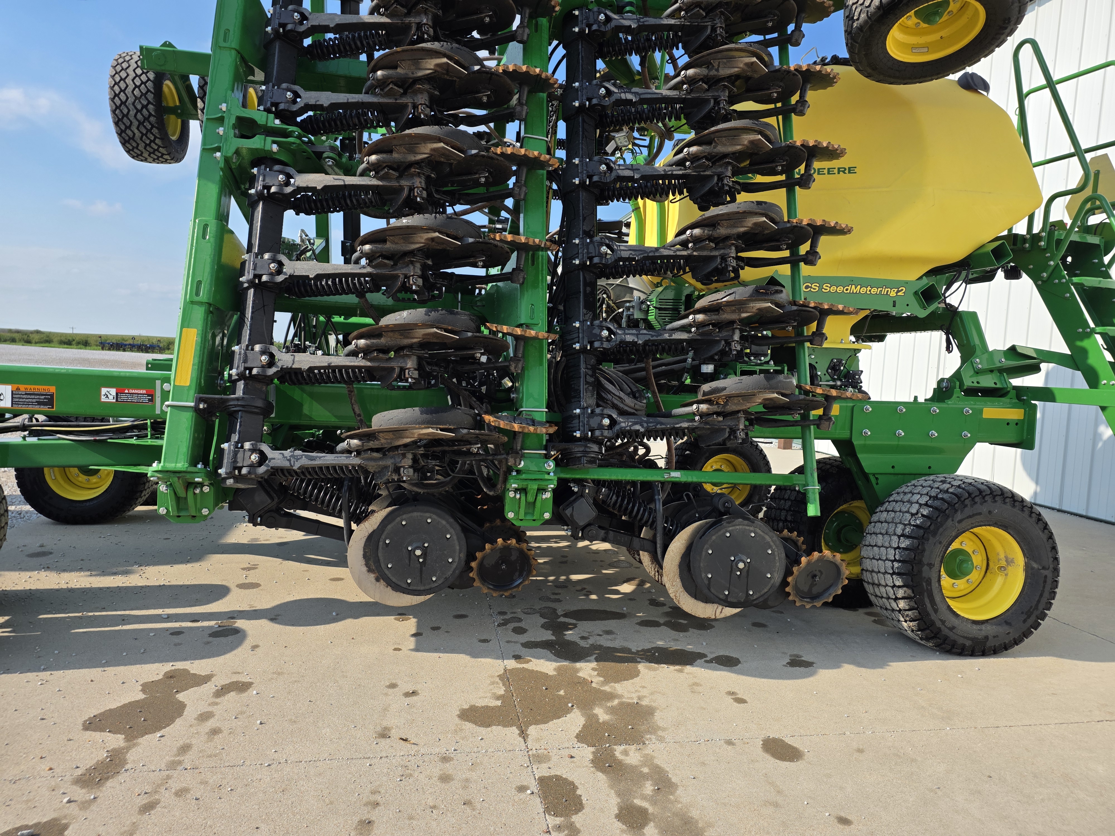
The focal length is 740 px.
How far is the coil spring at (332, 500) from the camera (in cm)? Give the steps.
Opposite edges: (283, 481), (369, 505)
Physical size ≈ 39.3 cm
Apparent size = sqrt((369 - 283)^2 + (505 - 481)^2) = 89 px
Depth = focal length * physical size / apparent size = 740 * 39.3 / 89 = 326.8 cm
